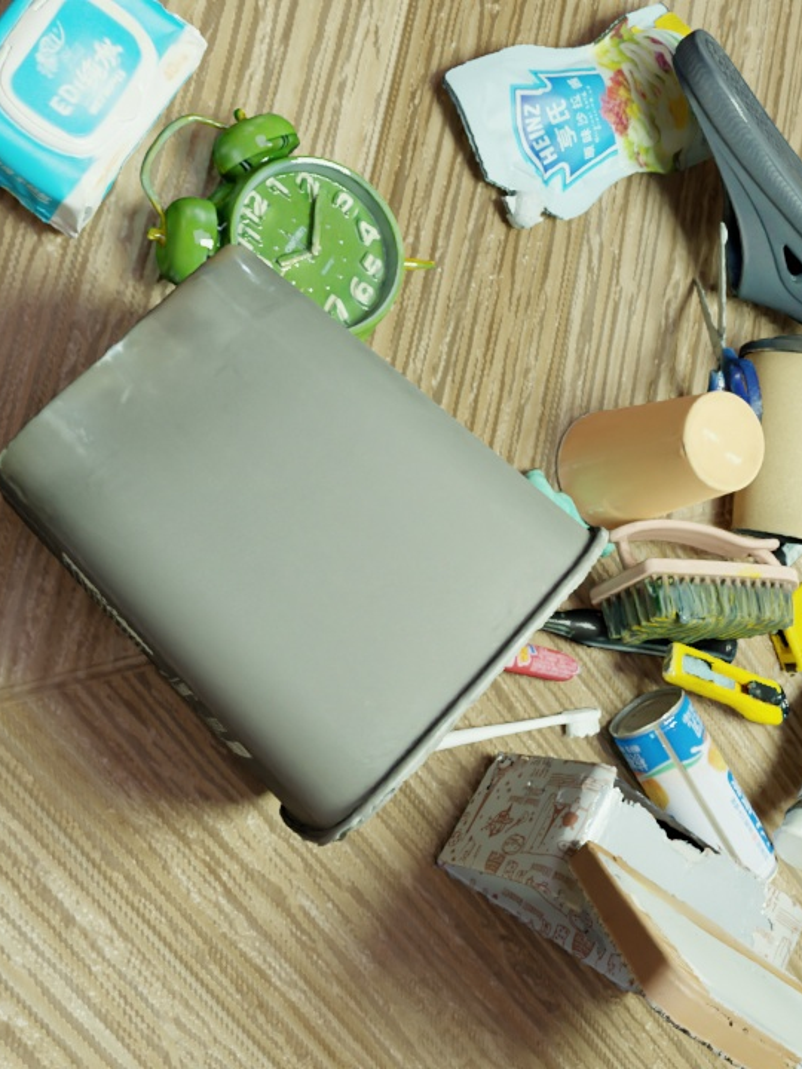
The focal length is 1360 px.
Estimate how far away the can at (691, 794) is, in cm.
86.1
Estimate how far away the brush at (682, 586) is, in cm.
85.7
